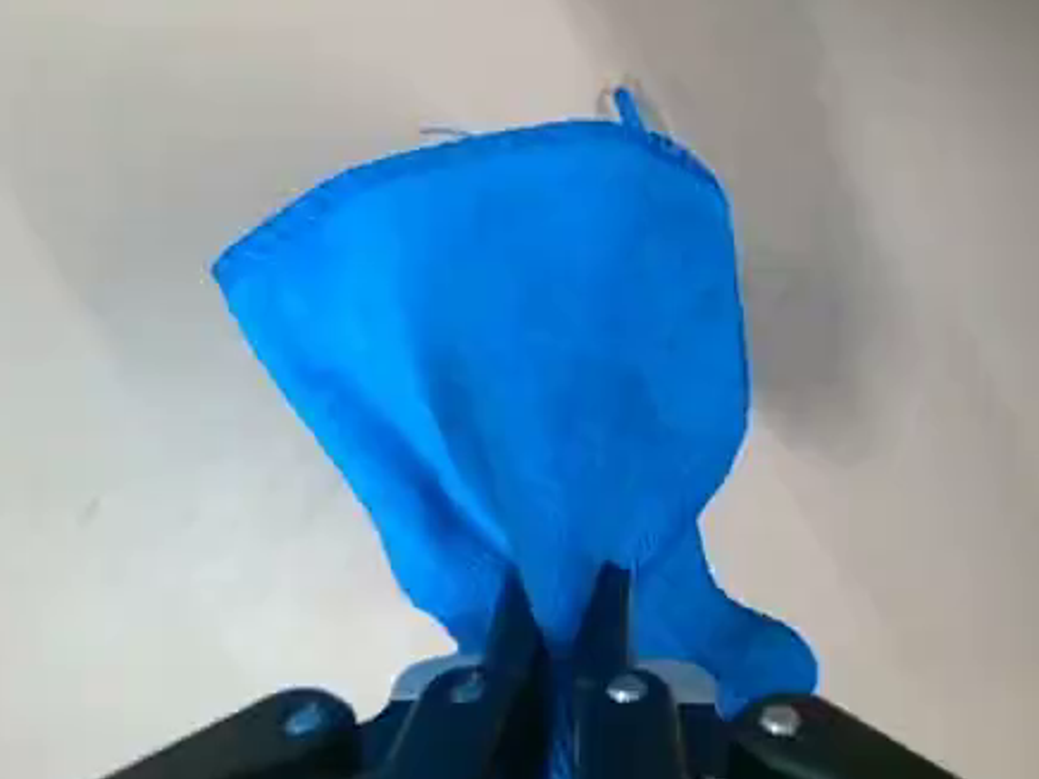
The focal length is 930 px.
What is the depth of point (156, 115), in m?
0.273
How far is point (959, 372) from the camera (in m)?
0.296
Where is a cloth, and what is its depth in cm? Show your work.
Pixel: (494, 318)
Opposite edges: (450, 144), (562, 646)
Size in the image = sqrt((562 - 450)**2 + (646 - 144)**2) = 514 px
True size ~ 8.6 cm
Depth = focal length * true size / size in the image = 930 * 8.6 / 514 = 15.6 cm
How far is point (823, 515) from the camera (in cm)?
30.5
